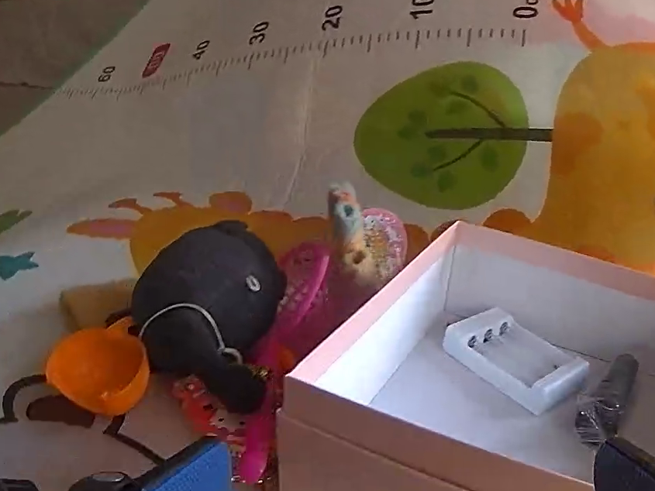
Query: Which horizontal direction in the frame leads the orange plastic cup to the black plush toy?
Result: Right
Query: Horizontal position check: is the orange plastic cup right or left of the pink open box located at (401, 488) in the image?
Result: Left
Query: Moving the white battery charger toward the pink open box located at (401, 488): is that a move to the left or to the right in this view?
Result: Left
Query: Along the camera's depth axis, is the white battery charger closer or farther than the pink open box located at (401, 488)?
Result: Farther
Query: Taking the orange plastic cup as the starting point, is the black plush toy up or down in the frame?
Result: Up
